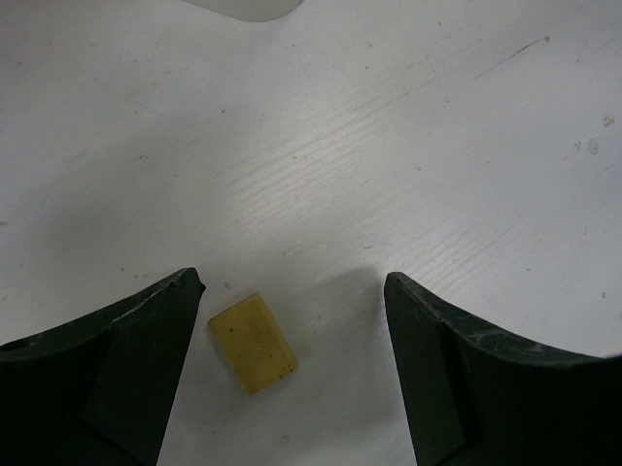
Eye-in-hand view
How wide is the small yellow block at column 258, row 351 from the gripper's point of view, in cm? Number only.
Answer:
2.2
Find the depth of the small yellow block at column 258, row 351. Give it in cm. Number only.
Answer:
14.9
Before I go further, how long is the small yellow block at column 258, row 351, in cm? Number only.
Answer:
3.4
